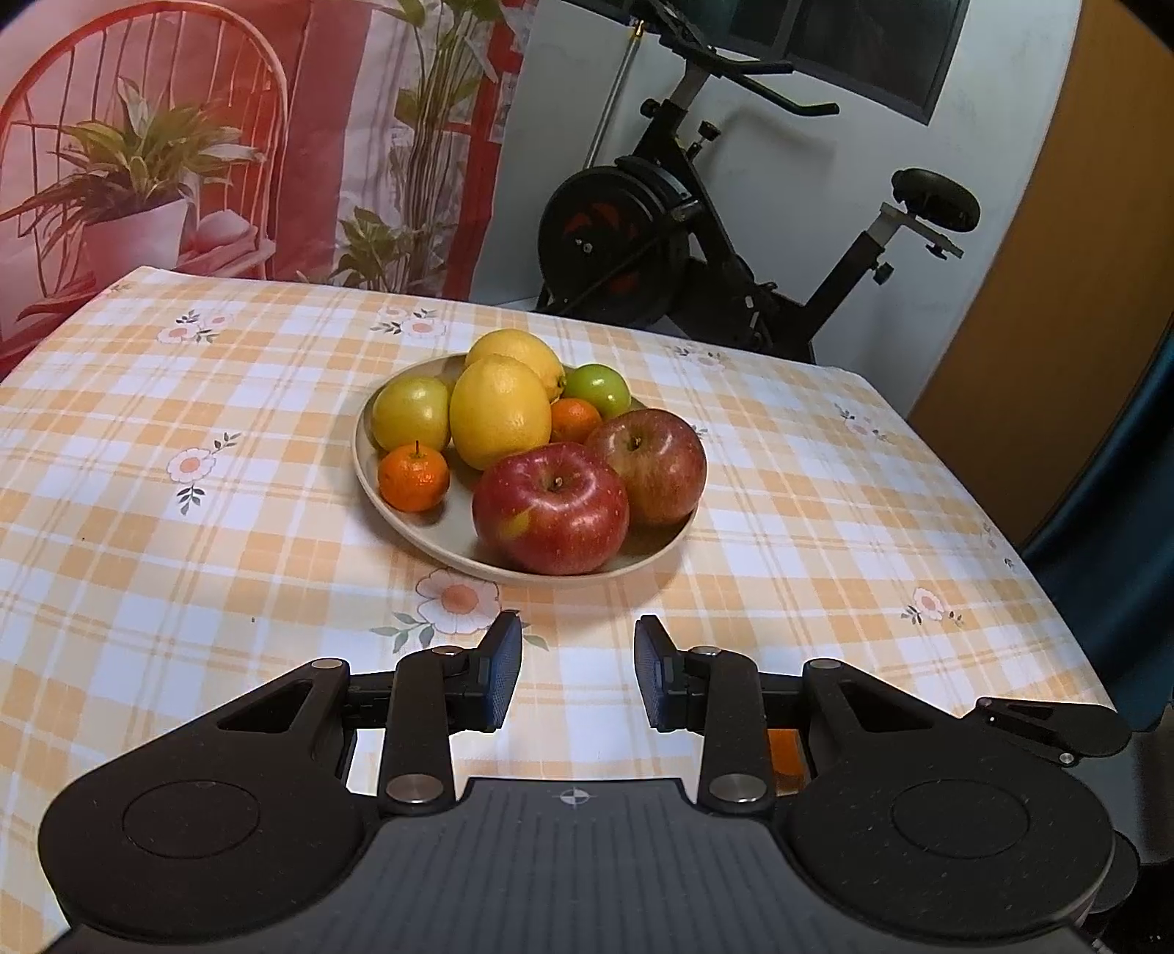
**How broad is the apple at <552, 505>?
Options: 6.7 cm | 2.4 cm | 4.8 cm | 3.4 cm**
6.7 cm

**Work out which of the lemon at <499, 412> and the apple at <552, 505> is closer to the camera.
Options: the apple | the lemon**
the apple

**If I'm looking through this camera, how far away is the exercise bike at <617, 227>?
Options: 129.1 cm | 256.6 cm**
129.1 cm

